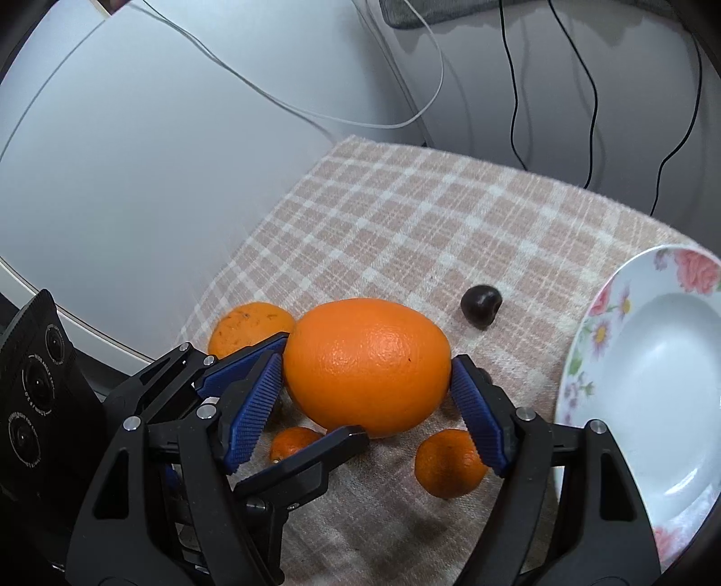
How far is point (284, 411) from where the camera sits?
18.8 cm

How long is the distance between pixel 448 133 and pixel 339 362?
49.3cm

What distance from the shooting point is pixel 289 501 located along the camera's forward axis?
68mm

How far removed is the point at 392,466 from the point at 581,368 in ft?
0.379

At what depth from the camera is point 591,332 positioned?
97 mm

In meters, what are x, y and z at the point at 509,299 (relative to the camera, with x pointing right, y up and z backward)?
(0.092, -0.009, -0.158)

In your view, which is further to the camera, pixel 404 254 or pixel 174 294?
pixel 174 294

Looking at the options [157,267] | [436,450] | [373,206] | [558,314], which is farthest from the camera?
[157,267]

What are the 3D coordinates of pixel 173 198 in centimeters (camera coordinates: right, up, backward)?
(-23.2, 10.6, -27.0)

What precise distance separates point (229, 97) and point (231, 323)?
28.0 centimetres

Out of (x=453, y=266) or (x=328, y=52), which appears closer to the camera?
(x=453, y=266)

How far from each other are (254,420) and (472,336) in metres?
0.130

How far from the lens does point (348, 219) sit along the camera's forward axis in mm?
269

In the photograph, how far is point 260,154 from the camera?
321mm

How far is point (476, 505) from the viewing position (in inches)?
4.12

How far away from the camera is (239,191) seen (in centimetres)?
32.4

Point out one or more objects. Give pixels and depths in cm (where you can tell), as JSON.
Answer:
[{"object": "dark round fruit", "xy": [481, 305], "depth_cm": 14.7}, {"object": "floral white plate", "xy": [649, 383]}, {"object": "white wall panel", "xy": [134, 180], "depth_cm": 22.5}]

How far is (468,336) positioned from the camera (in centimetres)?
16.0
